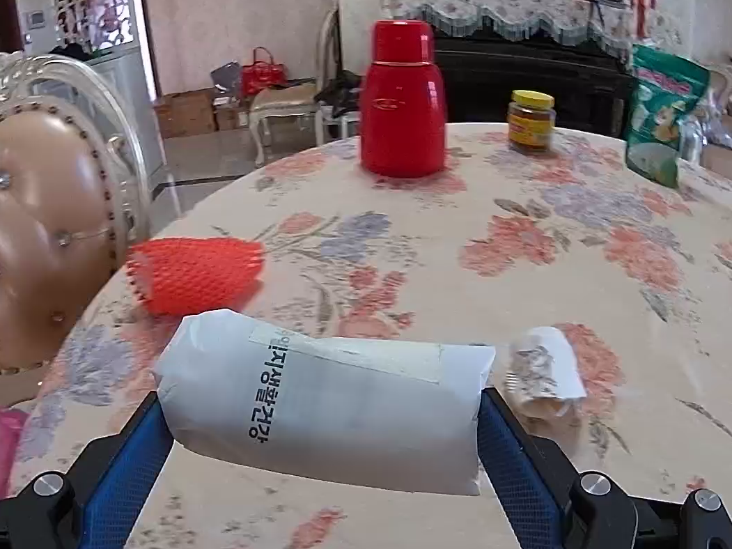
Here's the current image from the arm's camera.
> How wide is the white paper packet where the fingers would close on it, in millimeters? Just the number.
38
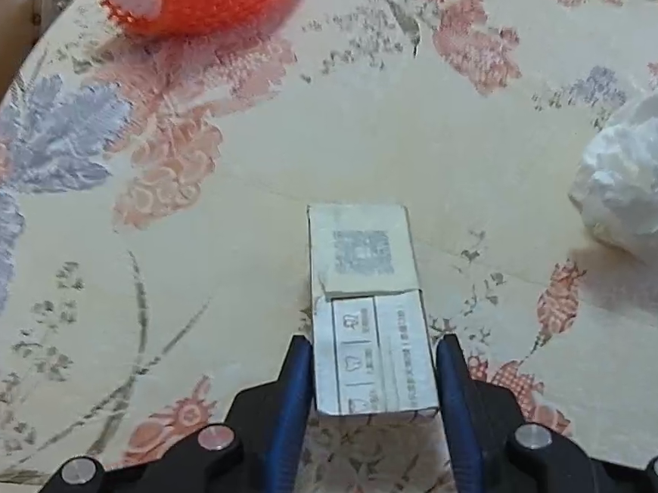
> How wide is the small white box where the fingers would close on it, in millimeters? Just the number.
30
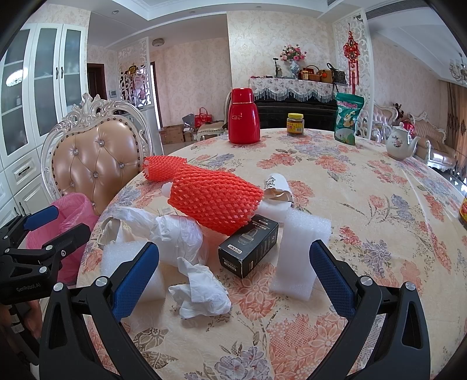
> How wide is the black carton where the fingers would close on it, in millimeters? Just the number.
50
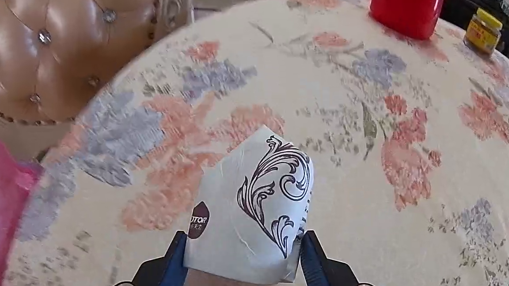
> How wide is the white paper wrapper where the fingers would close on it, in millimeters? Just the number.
42
